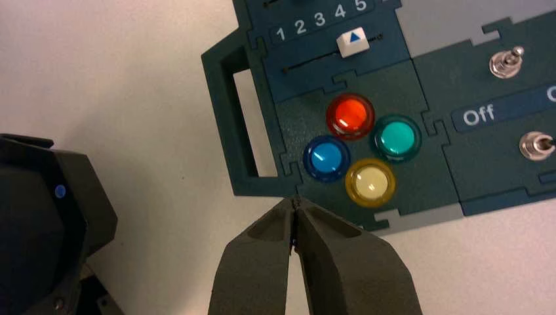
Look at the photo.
The red button seen at (350,113) has a width of 3.1 cm.
To grasp the yellow button seen at (369,176), the gripper must open about 3.1 cm.
Measured across, the blue button seen at (325,154) comes to 2.0 cm.
The width across the teal button seen at (398,134) works out to 2.1 cm.
Measured from the camera, the yellow button seen at (369,176) is 17.9 cm away.
